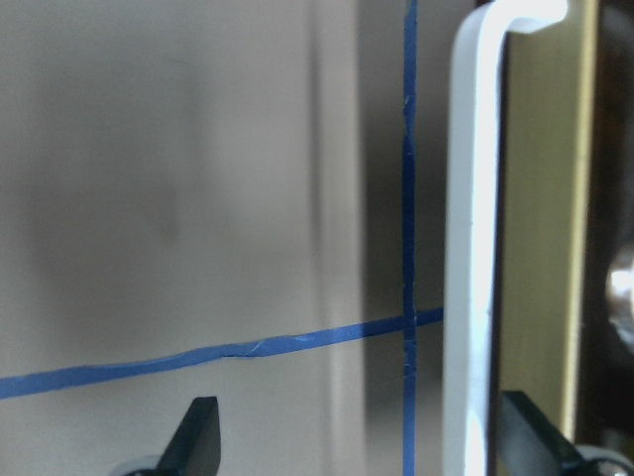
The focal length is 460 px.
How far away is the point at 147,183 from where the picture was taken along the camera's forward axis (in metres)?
0.23

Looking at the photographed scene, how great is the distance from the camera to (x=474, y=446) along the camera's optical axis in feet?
0.47

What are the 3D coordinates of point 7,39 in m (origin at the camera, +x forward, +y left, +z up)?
(0.203, 0.139, 0.089)

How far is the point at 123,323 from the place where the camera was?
9.29 inches

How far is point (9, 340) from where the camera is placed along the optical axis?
21.5 cm

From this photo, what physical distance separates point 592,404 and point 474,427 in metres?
0.04

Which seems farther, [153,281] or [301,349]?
[301,349]

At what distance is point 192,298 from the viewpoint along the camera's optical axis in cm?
25.0

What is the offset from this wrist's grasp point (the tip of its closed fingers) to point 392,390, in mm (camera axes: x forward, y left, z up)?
(155, -38, -46)

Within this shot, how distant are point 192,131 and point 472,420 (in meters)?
0.19

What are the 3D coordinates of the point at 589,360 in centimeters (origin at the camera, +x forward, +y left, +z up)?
(15.1, -8.9, -4.0)

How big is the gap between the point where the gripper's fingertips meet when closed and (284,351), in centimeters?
12.2

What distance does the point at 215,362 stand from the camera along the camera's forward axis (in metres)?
0.26

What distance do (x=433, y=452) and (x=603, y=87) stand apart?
0.28 m

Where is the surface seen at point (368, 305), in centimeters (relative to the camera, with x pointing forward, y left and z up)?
(30.0, -3.2, -4.3)

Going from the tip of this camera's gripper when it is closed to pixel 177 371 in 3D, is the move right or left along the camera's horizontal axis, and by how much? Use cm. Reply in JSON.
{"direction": "left", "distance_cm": 9.0}

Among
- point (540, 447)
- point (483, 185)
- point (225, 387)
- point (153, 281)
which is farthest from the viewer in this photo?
point (225, 387)

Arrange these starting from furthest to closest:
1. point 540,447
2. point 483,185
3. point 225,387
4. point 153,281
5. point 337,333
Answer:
point 337,333 > point 225,387 > point 153,281 > point 483,185 > point 540,447

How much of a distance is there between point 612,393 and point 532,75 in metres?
0.11

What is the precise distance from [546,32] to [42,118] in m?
0.21

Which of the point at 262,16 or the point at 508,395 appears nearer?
the point at 508,395

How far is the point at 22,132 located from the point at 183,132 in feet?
0.24

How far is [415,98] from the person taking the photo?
0.991 feet

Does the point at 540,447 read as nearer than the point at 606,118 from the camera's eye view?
Yes

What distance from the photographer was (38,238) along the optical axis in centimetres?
21.6

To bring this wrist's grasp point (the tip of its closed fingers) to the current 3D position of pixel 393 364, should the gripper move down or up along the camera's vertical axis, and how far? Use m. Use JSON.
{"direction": "down", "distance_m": 0.027}

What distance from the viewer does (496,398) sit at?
14.9cm
